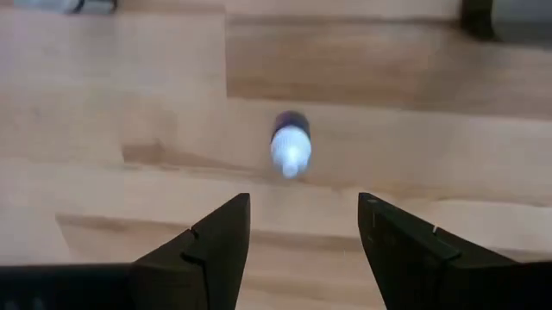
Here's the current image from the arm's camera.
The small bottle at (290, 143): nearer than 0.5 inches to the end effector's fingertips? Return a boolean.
False
